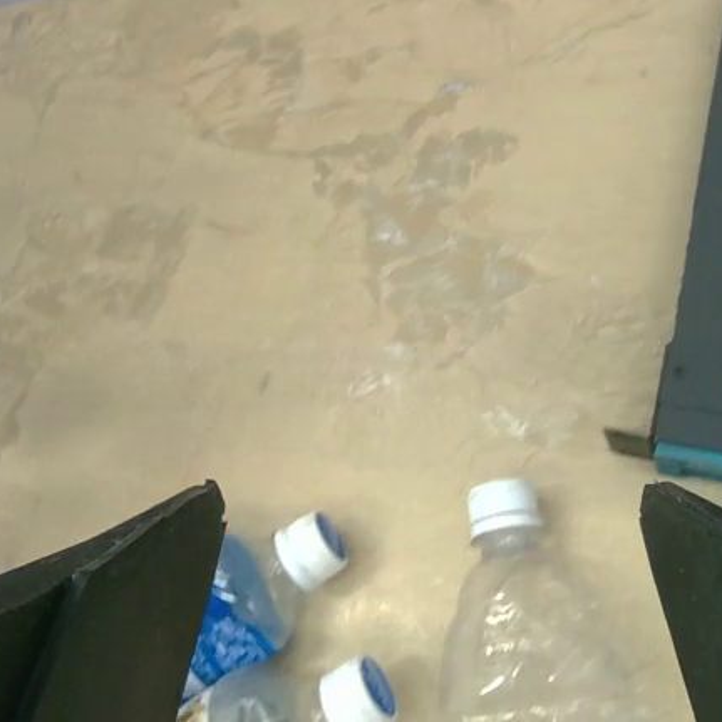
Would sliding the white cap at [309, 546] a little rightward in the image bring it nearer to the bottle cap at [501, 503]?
Yes.

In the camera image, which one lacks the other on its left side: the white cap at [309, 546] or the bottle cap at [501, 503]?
The white cap.

